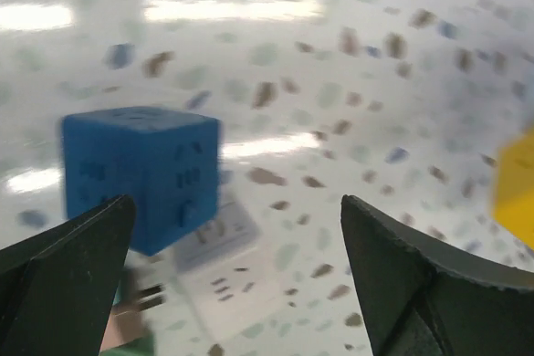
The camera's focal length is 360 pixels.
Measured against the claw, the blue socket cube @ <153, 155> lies left.
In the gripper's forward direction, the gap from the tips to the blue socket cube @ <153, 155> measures 18 mm.
